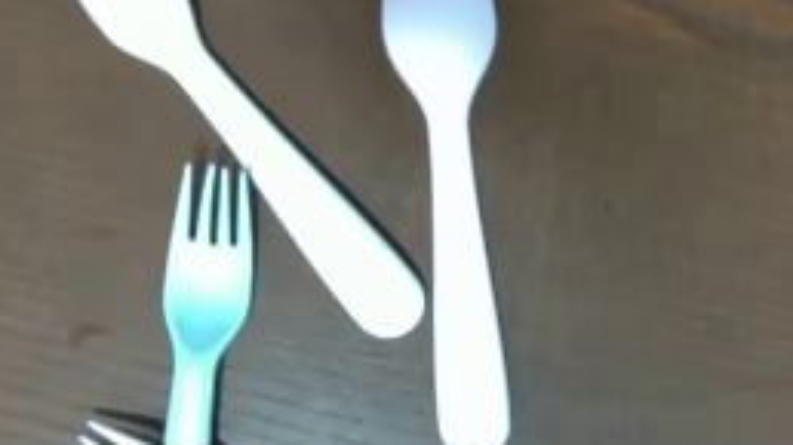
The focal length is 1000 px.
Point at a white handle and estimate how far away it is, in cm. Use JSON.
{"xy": [355, 259], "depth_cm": 30.1}
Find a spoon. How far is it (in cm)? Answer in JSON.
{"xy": [437, 7], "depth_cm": 29.5}
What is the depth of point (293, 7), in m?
0.300
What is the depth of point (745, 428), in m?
0.314
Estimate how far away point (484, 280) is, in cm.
30.6
